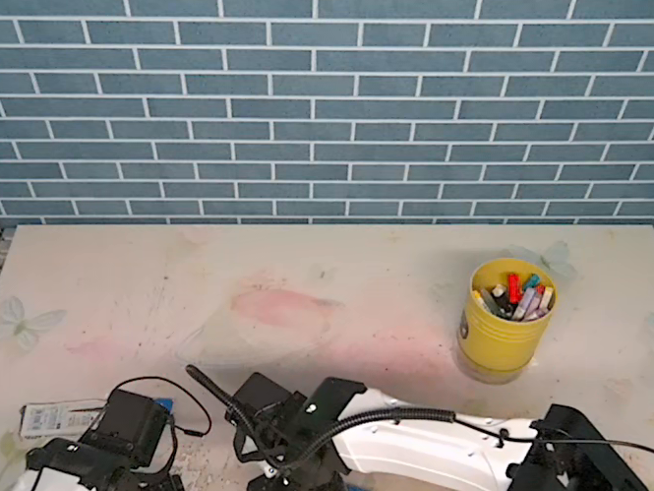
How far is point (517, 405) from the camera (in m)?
1.045
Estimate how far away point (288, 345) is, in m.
1.085
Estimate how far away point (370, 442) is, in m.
0.623
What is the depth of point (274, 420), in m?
0.725
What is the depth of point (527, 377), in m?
1.047
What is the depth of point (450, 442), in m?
0.581
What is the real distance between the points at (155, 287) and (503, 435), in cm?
72.8
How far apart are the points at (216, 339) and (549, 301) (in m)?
0.482
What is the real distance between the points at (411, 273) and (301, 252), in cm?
18.6
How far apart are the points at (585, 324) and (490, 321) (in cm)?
26.9
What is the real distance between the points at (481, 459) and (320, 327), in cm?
57.3
